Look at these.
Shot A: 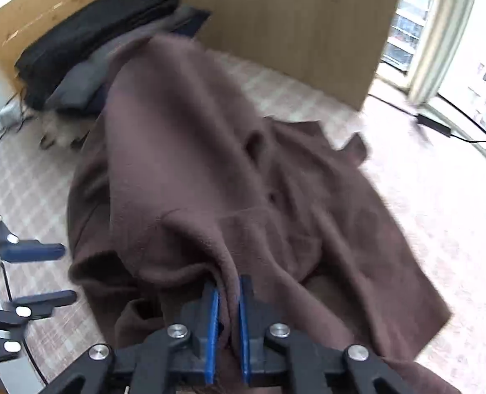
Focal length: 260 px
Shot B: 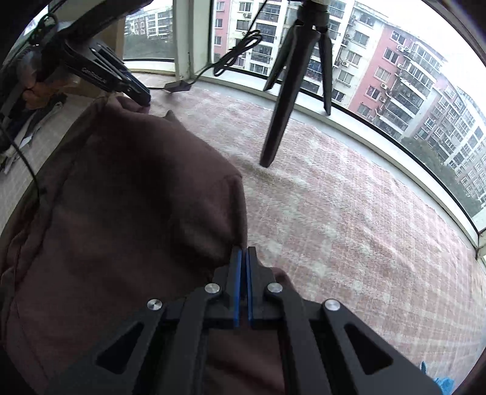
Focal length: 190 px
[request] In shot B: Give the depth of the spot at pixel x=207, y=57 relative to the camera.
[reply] About 10.9 inches
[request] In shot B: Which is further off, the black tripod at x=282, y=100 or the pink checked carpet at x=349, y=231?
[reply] The pink checked carpet
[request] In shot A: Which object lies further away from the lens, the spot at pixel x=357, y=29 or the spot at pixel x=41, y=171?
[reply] The spot at pixel x=41, y=171
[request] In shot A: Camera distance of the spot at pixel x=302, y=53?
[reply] About 13.1 inches
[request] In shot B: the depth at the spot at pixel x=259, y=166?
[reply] About 8.3 inches
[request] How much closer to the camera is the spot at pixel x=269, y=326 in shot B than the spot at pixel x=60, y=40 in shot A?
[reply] 7.3 inches
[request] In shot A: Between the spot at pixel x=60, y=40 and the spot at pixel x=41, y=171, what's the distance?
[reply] About 8.4 inches
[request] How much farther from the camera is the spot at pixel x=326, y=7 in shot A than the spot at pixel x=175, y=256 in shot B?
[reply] 4.8 inches
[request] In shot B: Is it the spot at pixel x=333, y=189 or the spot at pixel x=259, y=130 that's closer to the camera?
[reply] The spot at pixel x=333, y=189
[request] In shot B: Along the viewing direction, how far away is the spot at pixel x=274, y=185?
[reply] About 7.9 inches
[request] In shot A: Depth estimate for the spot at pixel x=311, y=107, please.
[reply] About 13.3 inches
